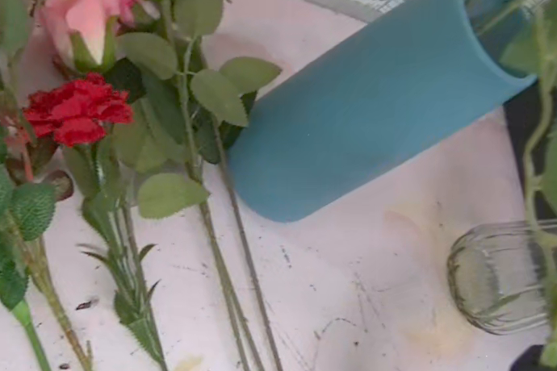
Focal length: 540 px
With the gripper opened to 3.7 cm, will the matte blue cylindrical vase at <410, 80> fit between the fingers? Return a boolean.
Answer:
false
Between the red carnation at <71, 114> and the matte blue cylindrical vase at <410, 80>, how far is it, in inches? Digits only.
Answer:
7.8
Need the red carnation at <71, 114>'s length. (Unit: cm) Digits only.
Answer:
6.0
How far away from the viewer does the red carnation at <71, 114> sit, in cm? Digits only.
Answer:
33.1
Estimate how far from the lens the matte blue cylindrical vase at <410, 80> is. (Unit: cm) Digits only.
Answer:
30.4
